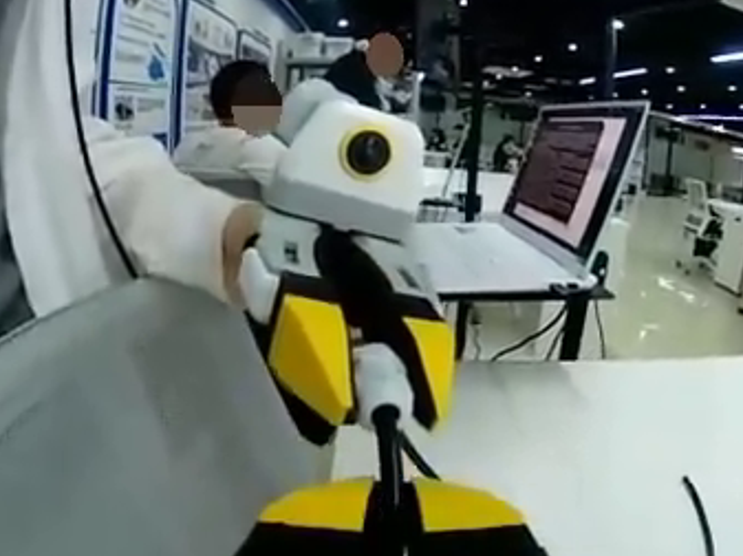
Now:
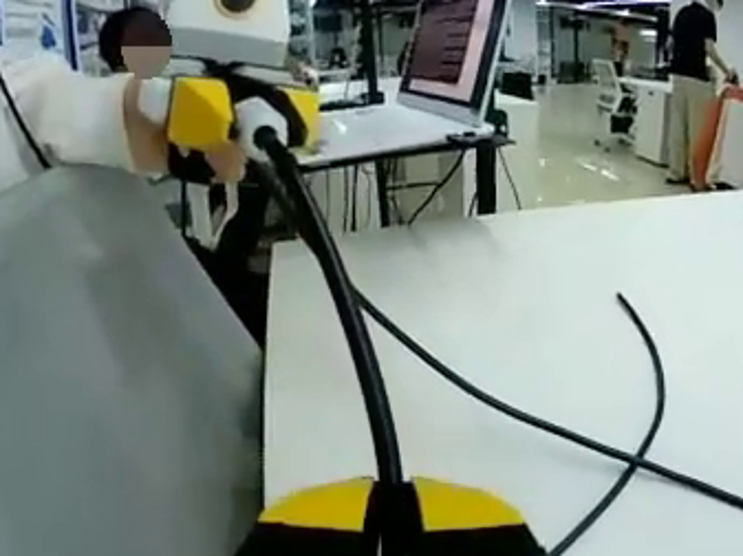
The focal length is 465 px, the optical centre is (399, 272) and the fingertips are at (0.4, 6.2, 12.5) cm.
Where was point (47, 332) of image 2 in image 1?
[111, 456]
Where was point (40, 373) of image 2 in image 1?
[99, 499]
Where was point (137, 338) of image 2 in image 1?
[204, 467]
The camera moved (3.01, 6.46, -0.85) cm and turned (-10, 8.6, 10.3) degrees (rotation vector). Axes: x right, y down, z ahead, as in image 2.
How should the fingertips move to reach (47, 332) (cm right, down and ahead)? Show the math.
In image 1: (111, 456)
Lens distortion: too large to triangulate
Depth by eye ~ 21.5 cm
Right of the camera ~ -20.8 cm
Down from the camera ~ 3.5 cm
Offset = (right, down, depth) - fingertips = (-20.8, 3.5, 21.5) - (0.4, 6.2, 12.5) = (-21.2, -2.7, 9.0) cm
Between the fingers? no
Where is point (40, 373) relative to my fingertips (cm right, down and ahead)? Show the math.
In image 1: (99, 499)
Lens distortion: too large to triangulate
Depth by eye ~ 20.0 cm
Right of the camera ~ -20.3 cm
Down from the camera ~ 5.7 cm
Offset = (right, down, depth) - fingertips = (-20.3, 5.7, 20.0) - (0.4, 6.2, 12.5) = (-20.7, -0.5, 7.5) cm
Between the fingers? no
